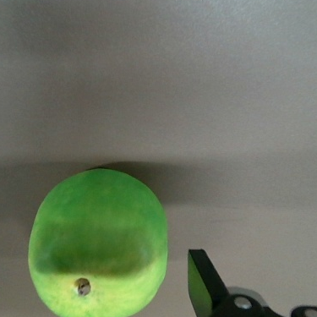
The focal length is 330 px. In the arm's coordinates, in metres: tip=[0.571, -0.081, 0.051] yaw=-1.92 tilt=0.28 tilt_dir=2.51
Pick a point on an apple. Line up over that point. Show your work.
Apple: pixel (99, 244)
Where the gripper would land: (91, 256)
Error right in the image ≈ 0.005 m
Error up in the image ≈ 0.012 m
Image right, in the arm's axes = (cos(yaw), sin(yaw)) = (cos(-1.92), sin(-1.92)) = (-0.342, -0.940)
Image up, in the arm's axes = (-sin(yaw), cos(yaw)) = (0.940, -0.342)
Move = error right · image right + error up · image up = 0.005 · (-0.342, -0.940) + 0.012 · (0.940, -0.342) = (0.010, -0.009) m
New position = tip + move = (0.571, -0.081) + (0.010, -0.009) = (0.581, -0.090) m
Distance to move = √(0.010² + (-0.009)²) = 0.013 m
Already lined up (within 0.02 m)? 0.013 < 0.02, so yes
